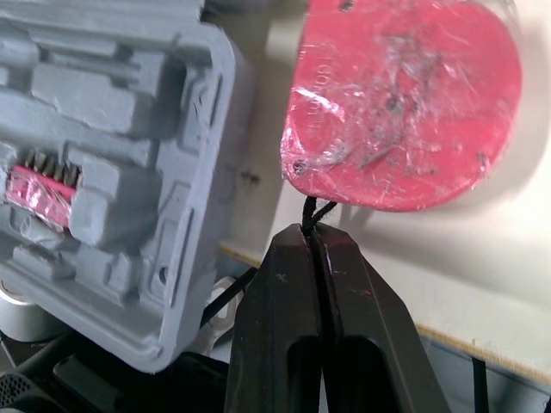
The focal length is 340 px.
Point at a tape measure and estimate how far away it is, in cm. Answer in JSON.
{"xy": [405, 113], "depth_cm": 8.3}
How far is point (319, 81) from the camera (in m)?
0.091
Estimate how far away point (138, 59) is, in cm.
12.2
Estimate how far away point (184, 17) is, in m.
0.105
